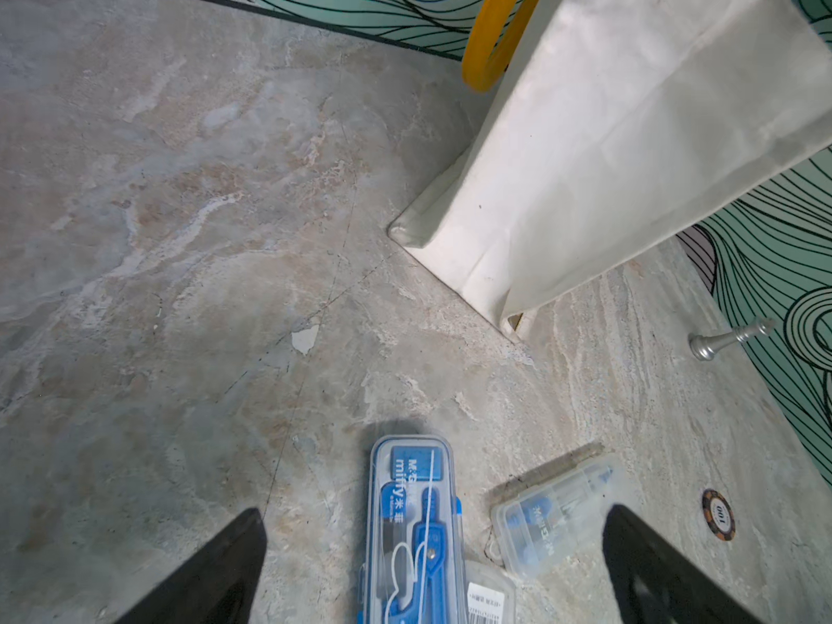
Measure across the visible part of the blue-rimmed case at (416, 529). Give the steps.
Actual size: about 5.2 cm
Endpoints: (366, 529), (461, 529)
Size in pixels = 461 - 366 = 95 px
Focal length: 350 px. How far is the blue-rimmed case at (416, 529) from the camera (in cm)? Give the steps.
Depth = focal length * actual size / size in pixels = 350 * 5.2 / 95 = 19.2 cm
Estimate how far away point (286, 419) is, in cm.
20.7
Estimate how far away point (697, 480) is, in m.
0.340
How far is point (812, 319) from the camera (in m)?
0.483
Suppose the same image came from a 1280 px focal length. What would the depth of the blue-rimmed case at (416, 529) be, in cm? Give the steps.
Depth = focal length * actual size / size in pixels = 1280 * 5.2 / 95 = 70.1 cm
